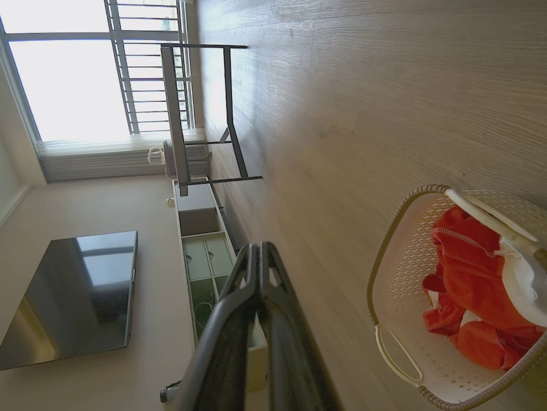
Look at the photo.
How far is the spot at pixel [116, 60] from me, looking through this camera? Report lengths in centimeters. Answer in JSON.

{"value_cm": 302.6}

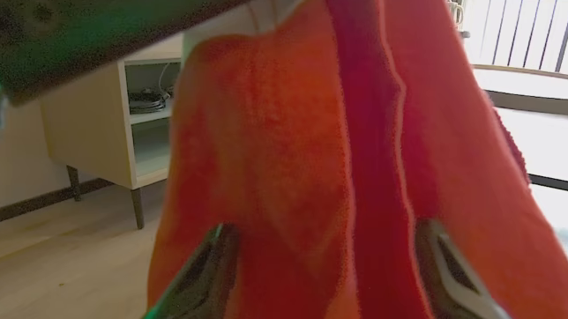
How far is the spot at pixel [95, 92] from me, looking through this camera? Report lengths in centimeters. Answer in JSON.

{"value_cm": 125.3}

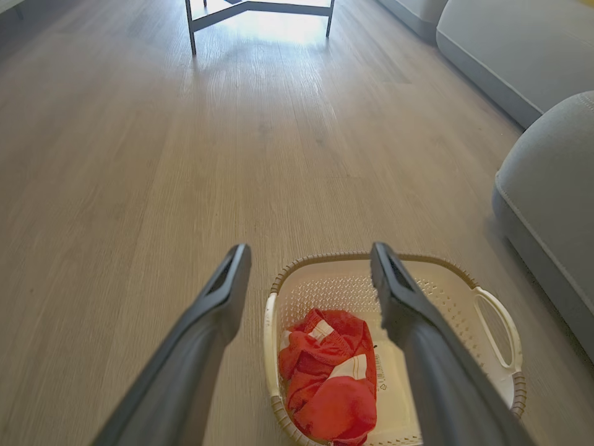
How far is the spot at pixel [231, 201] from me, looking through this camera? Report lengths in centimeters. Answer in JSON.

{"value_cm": 70.7}

